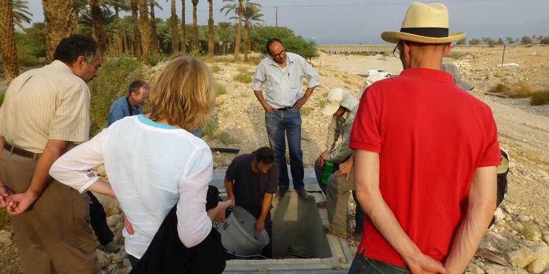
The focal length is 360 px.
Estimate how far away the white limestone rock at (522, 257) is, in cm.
354.1
